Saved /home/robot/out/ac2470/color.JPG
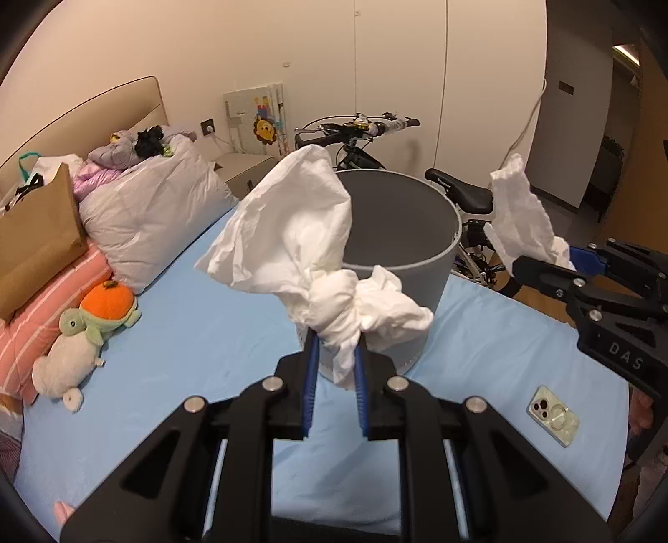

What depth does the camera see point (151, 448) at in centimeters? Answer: 4.1 cm.
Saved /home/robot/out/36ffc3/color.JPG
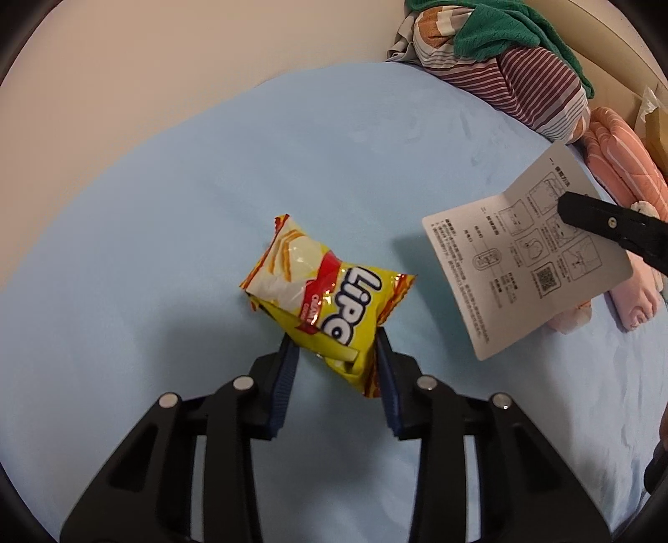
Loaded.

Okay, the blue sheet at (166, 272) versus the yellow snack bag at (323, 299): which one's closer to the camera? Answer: The yellow snack bag.
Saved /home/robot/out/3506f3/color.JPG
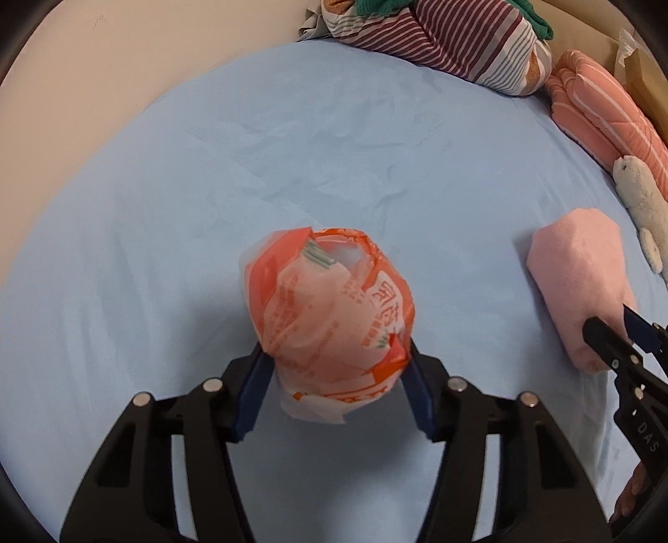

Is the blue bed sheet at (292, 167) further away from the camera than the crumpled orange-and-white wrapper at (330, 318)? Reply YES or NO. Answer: YES.
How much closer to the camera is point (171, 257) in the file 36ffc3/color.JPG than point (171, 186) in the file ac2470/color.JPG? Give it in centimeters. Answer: 43.6 cm.
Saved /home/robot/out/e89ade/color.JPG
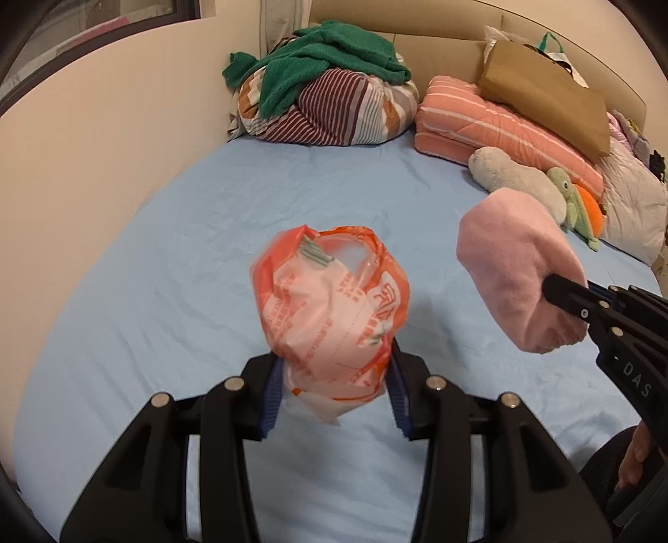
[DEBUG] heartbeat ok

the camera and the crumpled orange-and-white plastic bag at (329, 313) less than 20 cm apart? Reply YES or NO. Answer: YES.
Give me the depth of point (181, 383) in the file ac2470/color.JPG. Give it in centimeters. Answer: 40.9 cm.
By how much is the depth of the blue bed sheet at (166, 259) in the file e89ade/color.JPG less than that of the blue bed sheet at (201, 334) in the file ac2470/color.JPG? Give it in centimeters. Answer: 8.1 cm.
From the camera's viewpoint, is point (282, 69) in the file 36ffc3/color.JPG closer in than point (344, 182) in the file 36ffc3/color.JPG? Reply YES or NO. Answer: NO.
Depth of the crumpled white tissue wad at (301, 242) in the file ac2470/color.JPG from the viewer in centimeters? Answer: 11.0 cm.
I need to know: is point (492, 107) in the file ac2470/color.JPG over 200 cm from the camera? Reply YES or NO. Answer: NO.
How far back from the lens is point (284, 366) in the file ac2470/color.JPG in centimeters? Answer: 8.8 cm.
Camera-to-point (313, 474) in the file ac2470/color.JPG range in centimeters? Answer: 30.6 cm.
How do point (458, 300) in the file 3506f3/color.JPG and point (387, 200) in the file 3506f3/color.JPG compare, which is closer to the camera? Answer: Point (458, 300) in the file 3506f3/color.JPG.
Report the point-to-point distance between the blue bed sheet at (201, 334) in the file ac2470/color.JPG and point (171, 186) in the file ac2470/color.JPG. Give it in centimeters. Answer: 43.6 cm.
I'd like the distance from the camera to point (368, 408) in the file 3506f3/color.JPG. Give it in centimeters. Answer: 12.1 cm.
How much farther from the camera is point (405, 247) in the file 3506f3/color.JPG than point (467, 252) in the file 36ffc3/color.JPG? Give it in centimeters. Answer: 3.4 cm.
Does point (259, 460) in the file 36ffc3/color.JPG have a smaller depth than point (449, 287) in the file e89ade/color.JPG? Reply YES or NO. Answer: YES.
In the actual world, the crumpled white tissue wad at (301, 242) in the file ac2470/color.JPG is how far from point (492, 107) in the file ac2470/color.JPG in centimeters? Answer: 103.4 cm.
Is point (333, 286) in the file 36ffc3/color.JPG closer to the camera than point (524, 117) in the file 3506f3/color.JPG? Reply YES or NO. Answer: YES.
